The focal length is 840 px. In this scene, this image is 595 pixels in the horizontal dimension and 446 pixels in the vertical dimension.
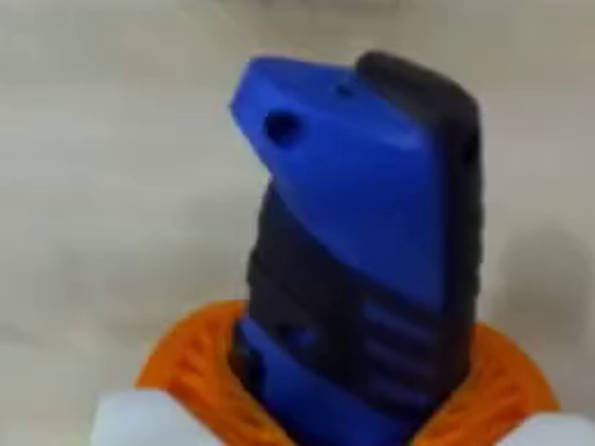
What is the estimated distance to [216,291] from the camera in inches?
17.19

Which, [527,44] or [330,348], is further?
[527,44]

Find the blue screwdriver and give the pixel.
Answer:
[358, 248]

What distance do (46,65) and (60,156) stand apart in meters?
0.056

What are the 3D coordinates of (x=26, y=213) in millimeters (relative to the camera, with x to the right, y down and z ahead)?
(-149, -5, 469)

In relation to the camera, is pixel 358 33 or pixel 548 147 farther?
pixel 358 33

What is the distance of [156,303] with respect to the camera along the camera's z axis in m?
0.441

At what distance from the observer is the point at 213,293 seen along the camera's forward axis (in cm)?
43.6

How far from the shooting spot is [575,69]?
0.429 metres

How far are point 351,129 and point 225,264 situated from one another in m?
0.288

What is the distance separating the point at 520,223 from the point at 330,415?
0.885ft

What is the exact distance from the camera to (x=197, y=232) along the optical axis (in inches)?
17.58

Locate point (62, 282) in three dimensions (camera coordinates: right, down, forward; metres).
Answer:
(-0.126, 0.032, 0.454)

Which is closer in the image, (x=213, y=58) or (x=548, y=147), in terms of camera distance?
(x=548, y=147)

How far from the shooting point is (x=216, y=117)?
46.1 centimetres

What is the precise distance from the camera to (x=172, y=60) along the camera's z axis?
47.4 cm

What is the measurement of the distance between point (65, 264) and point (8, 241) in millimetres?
37

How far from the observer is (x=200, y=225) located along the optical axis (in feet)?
1.468
